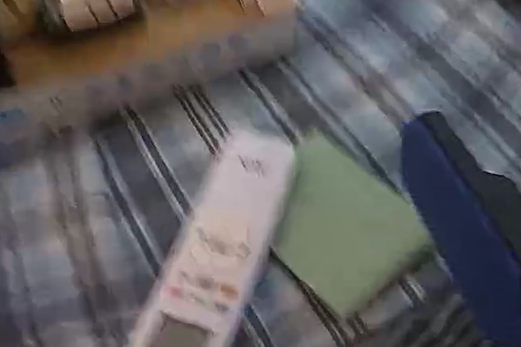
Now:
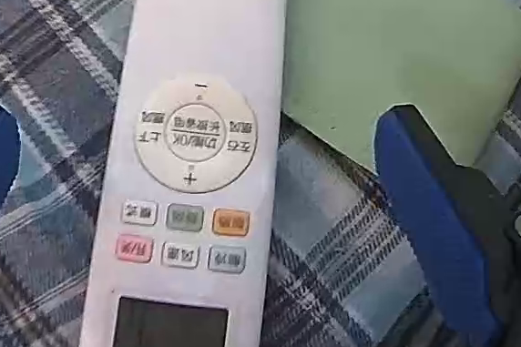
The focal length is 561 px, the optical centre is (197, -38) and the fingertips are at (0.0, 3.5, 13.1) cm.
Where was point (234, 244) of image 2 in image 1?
[227, 301]
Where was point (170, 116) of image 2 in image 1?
[209, 235]
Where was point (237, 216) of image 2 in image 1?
[231, 288]
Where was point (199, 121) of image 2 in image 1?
[223, 241]
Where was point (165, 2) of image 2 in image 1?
[220, 182]
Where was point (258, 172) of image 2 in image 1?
[246, 270]
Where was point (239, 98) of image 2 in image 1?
[245, 234]
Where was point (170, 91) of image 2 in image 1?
[212, 223]
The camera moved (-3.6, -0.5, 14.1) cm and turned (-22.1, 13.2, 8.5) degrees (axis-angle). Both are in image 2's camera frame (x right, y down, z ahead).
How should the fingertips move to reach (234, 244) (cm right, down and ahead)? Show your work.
Same point in image 1: (227, 301)
Lens distortion: too large to triangulate
Estimated depth ≈ 11.5 cm
Right of the camera ≈ 0.8 cm
Down from the camera ≈ 6.4 cm
From the fingertips = (right, down, depth) − fingertips = (0.8, 6.4, 11.5) − (0.0, 3.5, 13.1) = (0.8, 2.9, -1.6) cm
If I closed now, would that point be between the fingertips? no
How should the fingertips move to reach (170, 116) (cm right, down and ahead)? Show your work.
Same point in image 1: (209, 235)
Lens distortion: too large to triangulate
Estimated depth ≈ 13.0 cm
Right of the camera = (x − centre x) × depth / focal length = (170 − 197) × 13.0 / 561 = -0.6 cm
Down from the camera = (y − centre y) × depth / focal length = (116 − (-38)) × 13.0 / 561 = 3.6 cm
From the fingertips = (right, down, depth) − fingertips = (-0.6, 3.6, 13.0) − (0.0, 3.5, 13.1) = (-0.6, 0.1, -0.1) cm
If I closed now, would that point be between the fingertips? yes
